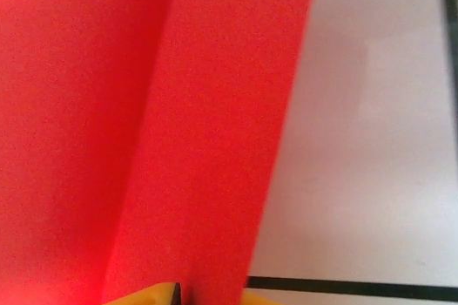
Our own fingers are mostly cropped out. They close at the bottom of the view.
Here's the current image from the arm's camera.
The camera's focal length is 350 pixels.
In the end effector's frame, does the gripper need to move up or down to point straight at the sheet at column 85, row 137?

up

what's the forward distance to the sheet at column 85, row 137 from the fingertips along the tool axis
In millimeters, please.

around 68 millimeters

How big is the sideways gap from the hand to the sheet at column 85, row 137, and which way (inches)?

1.8 inches to the left

